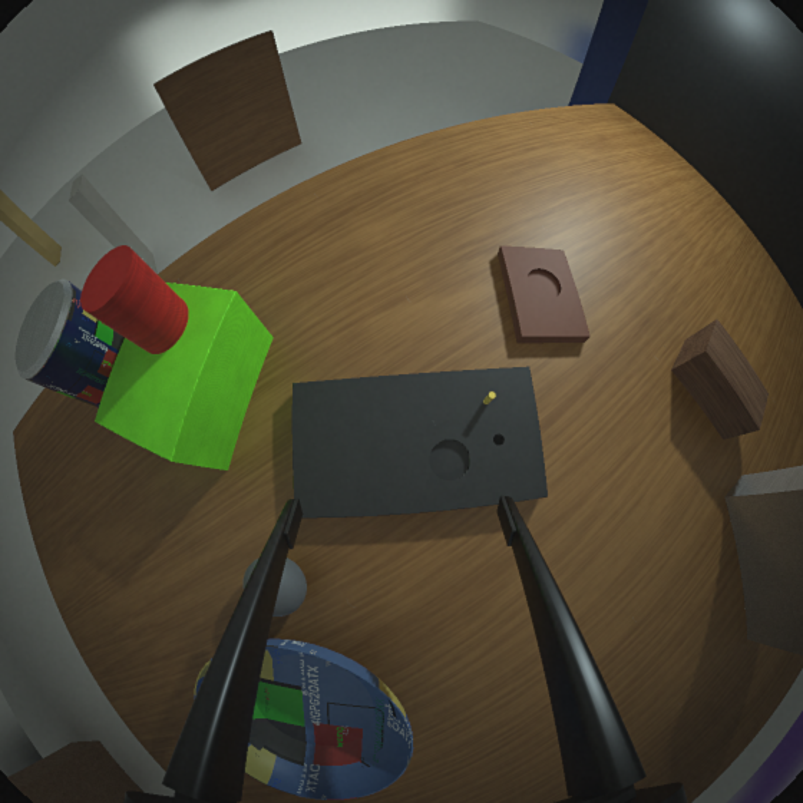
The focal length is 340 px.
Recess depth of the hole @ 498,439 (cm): 0.7cm
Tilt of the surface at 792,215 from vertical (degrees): 0°
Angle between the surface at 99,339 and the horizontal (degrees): 90°
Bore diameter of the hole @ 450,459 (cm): 2.5cm
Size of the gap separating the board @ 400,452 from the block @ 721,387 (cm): 14.9cm
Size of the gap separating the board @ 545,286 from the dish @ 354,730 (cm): 23.6cm
